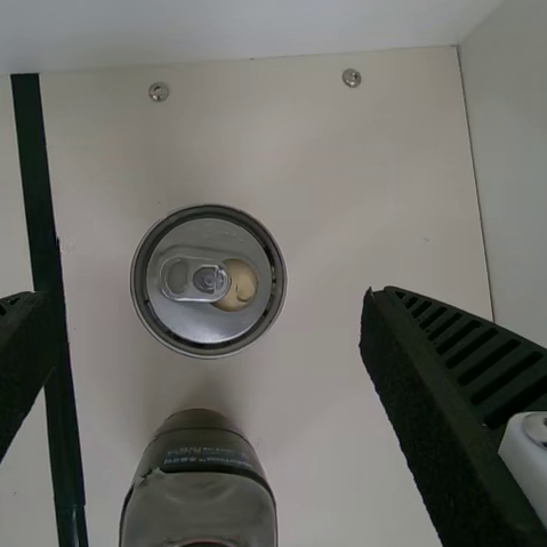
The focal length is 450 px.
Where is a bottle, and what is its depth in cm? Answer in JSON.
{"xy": [200, 507], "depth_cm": 16.6}
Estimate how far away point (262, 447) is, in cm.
30.6
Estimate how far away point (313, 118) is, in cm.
32.0
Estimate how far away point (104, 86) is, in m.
0.308
